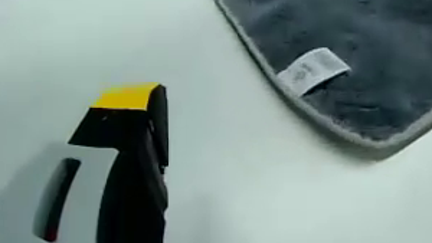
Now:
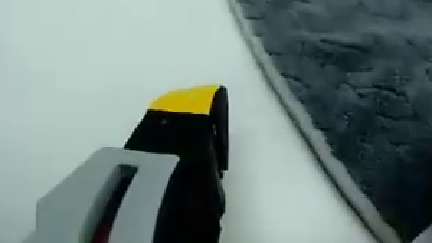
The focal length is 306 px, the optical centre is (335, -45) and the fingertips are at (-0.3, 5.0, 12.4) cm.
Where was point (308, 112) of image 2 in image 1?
[245, 29]
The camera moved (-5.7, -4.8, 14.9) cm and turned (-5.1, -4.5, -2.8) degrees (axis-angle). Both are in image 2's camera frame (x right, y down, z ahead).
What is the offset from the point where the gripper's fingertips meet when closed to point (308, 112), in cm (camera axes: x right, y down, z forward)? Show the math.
In image 1: (245, 29)
Lens distortion: too large to triangulate
Depth ≈ 13.8 cm
Right of the camera ≈ -1.3 cm
Down from the camera ≈ 7.9 cm
From the fingertips = (right, down, depth) - fingertips = (-1.3, 7.9, 13.8) - (-0.3, 5.0, 12.4) = (-1.0, 2.9, 1.4) cm
Would closing now pinch that exact spot? no
